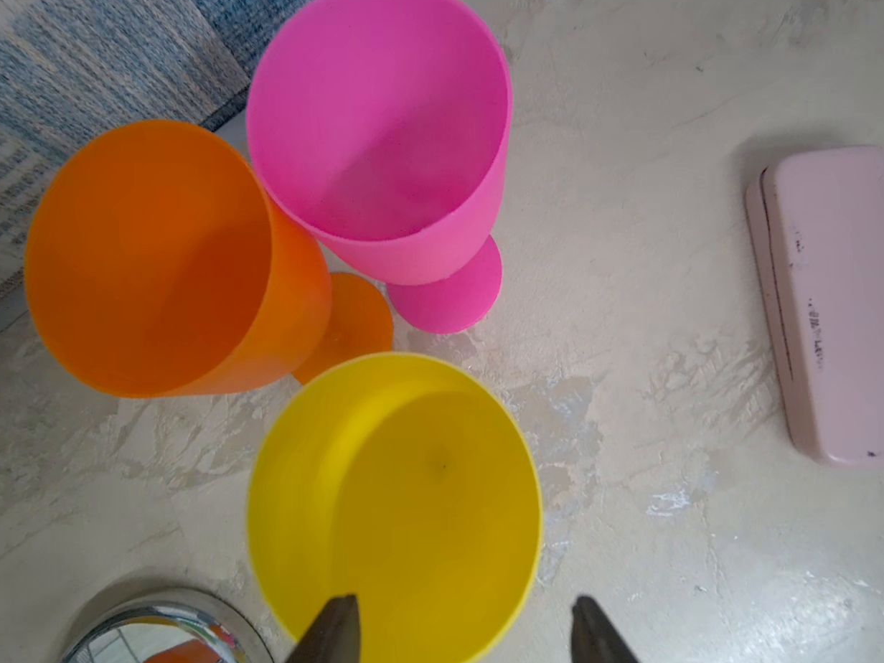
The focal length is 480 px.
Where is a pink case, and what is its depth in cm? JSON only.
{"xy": [833, 233], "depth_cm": 26.6}
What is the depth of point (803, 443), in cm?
26.5
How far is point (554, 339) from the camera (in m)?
0.301
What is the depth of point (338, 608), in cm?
9.0
